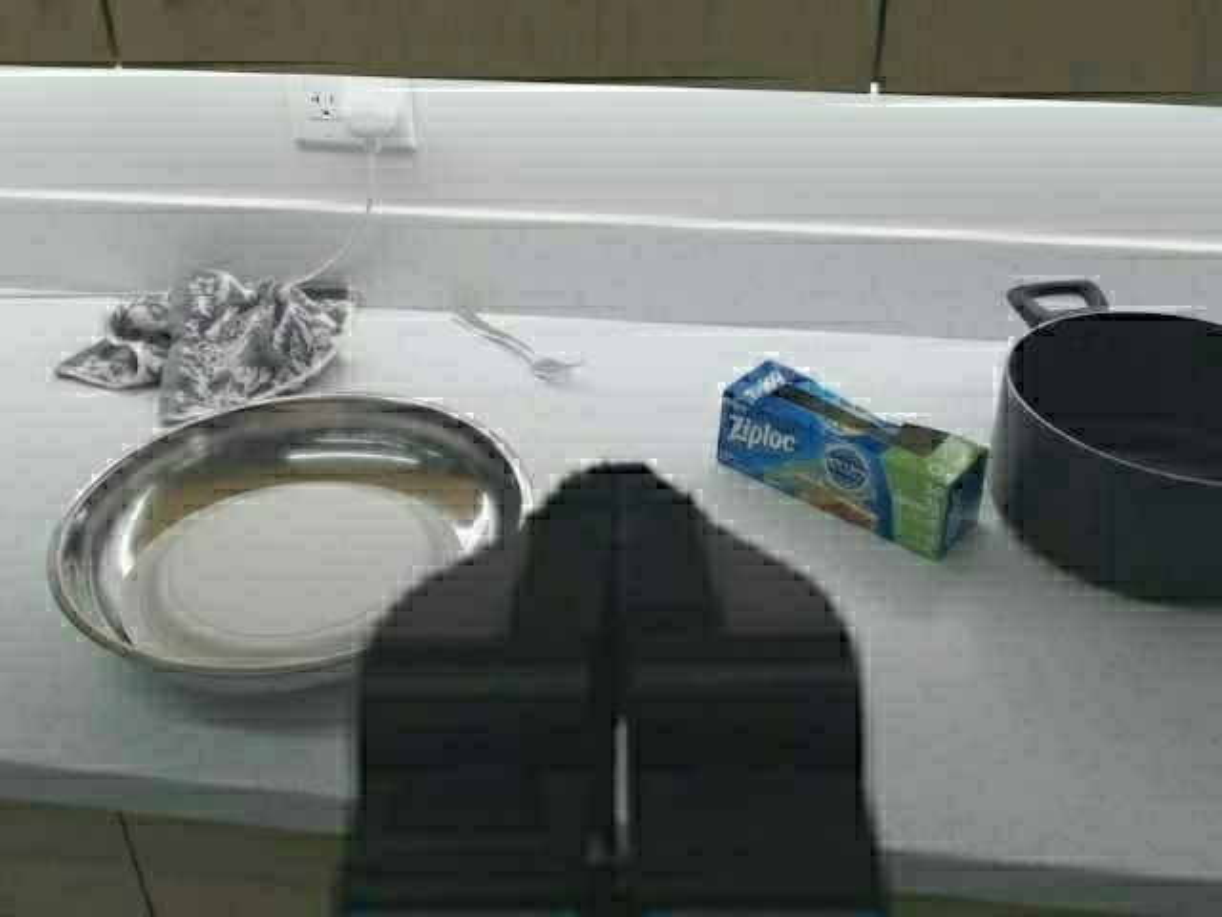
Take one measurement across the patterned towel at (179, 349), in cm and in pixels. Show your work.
True size: about 23.4 cm
Edges: (76, 379), (352, 301)
Size in pixels = sqrt((352 - 76)^2 + (379 - 301)^2) = 287 px
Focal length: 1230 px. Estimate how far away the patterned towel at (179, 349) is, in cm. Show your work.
Depth = focal length * true size / size in pixels = 1230 * 23.4 / 287 = 100.3 cm
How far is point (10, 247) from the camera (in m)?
1.12
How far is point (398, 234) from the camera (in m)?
1.08
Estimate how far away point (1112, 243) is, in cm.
102.5
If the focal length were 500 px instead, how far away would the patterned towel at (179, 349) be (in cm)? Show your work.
Depth = focal length * true size / size in pixels = 500 * 23.4 / 287 = 40.8 cm
